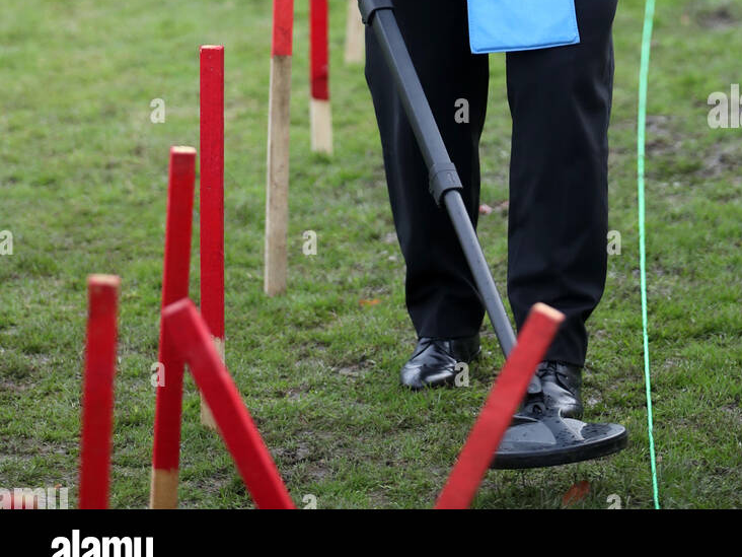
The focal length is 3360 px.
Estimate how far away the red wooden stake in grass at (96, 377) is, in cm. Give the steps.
Edge pixels: (104, 275), (93, 509)
Physical size ≈ 34.3 cm
Size in the image = √((104 − 93)² + (509 − 275)²) = 234 px
Distance from the camera = focal length × physical size / size in the image = 3360 × 34.3 / 234 = 492.5 cm
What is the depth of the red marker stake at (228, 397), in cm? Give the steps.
Edge pixels: (174, 303), (277, 509)
Physical size ≈ 35.0 cm
Size in the image = √((277 − 174)² + (509 − 303)²) = 230 px
Distance from the camera = focal length × physical size / size in the image = 3360 × 35.0 / 230 = 511.3 cm
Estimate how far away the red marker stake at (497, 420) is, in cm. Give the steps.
Edge pixels: (551, 307), (449, 510)
Physical size ≈ 34.0 cm
Size in the image = √((551 − 449)² + (510 − 307)²) = 227 px
Distance from the camera = focal length × physical size / size in the image = 3360 × 34.0 / 227 = 503.3 cm
